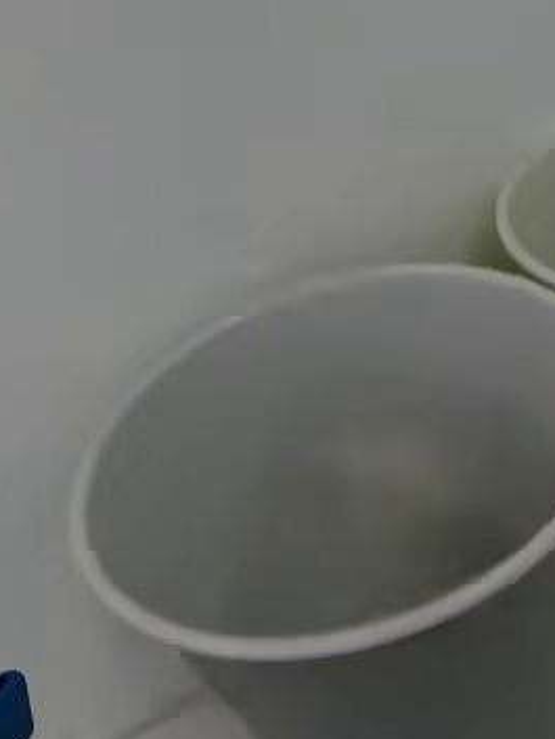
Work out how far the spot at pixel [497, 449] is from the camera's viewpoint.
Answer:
~36.5 centimetres
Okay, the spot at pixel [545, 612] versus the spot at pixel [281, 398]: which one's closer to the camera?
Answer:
the spot at pixel [545, 612]
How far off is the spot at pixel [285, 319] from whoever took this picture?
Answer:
~37.6 centimetres
